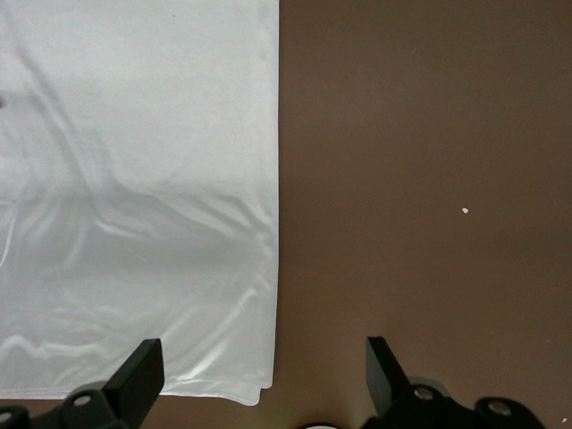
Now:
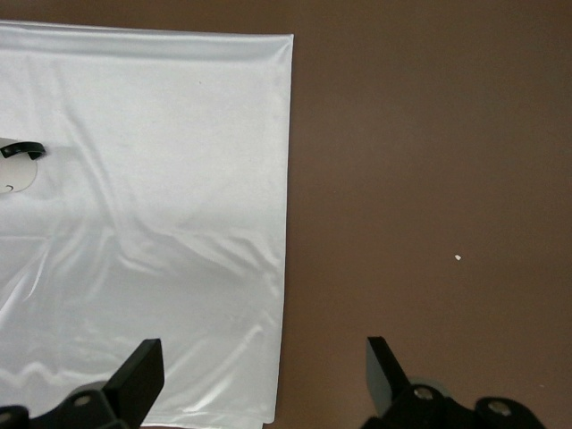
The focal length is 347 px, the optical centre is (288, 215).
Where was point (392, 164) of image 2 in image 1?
[395, 107]
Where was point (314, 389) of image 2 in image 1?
[313, 352]
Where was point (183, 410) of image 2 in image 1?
[177, 378]
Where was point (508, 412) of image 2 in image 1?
on the gripper
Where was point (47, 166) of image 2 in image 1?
[4, 120]
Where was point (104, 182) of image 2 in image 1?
[71, 137]
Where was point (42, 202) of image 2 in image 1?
[2, 161]
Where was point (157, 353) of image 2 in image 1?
on the gripper
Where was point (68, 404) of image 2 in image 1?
on the gripper
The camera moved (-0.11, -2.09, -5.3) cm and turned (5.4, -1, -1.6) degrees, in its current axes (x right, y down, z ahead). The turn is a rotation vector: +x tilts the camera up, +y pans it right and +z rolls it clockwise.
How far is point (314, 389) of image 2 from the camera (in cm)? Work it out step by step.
Same point in image 1: (313, 352)
Lens distortion: small
Corrected for the turn = (313, 352) rotated by (-5.4, 1, 1.6) degrees = (316, 392)
Disparity in y = 392 - 389 = 3 px, too small to triangulate
Depth ≈ 63.8 cm
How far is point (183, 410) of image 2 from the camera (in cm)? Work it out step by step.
Same point in image 1: (177, 378)
Lens distortion: small
Corrected for the turn = (177, 378) rotated by (-5.4, 1, 1.6) degrees = (173, 416)
Disparity in x = 173 - 183 = -10 px
Pixels from centre = 173 - 288 = -115 px
Depth = (focal length · move right - pixels from centre · move ahead) / disparity = (347 · (-0.11) - (-115) · (-5.3)) / (-10) = (-38.17 - 609.5) / (-10) = -647.67 / (-10) = 64.8 cm
